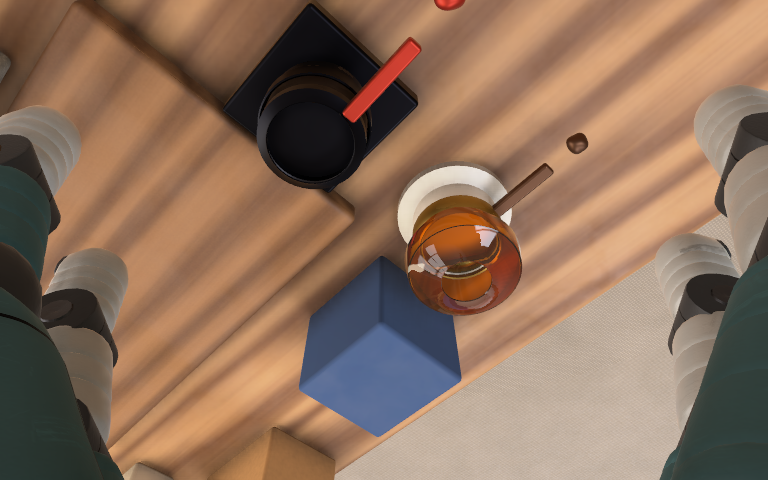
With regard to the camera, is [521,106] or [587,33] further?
[521,106]

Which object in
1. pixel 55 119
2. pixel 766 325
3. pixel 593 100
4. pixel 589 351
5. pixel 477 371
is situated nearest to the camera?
pixel 766 325

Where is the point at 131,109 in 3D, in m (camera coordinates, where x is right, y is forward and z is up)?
(-0.176, 0.406, 0.091)

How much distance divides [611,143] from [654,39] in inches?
3.09

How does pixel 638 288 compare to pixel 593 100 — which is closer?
pixel 593 100

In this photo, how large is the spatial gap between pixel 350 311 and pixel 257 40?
21.9 centimetres

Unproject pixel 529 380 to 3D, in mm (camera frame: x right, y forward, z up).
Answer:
(404, 1616, -390)

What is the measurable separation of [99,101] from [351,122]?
0.186 m

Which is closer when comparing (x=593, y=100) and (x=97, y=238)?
(x=593, y=100)

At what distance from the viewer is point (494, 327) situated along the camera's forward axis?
0.548 m

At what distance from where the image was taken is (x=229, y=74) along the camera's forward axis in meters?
0.414

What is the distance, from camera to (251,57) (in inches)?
16.04

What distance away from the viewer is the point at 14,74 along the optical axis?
0.415 metres

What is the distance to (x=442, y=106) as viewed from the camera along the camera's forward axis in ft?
1.401

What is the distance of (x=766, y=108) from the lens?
0.353 ft

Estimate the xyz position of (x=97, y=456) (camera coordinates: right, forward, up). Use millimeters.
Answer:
(-47, 95, -35)

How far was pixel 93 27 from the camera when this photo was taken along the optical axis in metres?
0.375

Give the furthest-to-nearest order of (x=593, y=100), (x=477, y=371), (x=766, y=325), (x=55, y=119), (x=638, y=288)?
1. (x=638, y=288)
2. (x=477, y=371)
3. (x=593, y=100)
4. (x=55, y=119)
5. (x=766, y=325)

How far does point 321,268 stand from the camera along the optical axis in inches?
20.08

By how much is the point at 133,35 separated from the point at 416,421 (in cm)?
150.8

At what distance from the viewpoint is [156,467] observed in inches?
26.39

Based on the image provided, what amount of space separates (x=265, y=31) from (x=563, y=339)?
132.3 centimetres

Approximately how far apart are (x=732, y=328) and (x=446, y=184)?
0.386m
